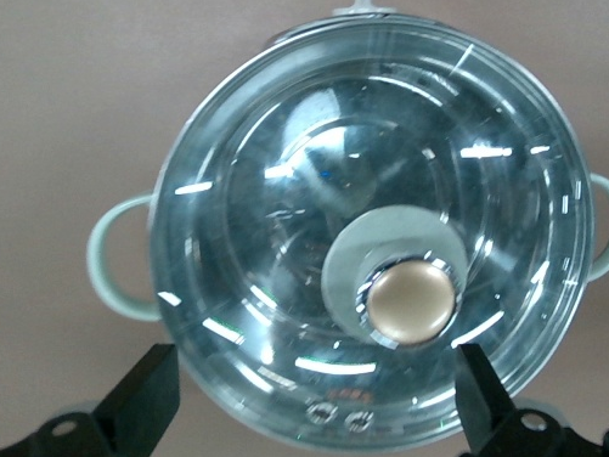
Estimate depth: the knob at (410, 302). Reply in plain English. The estimated depth of the knob at (410, 302) from the camera is 0.186 metres.
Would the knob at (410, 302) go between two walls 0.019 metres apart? No
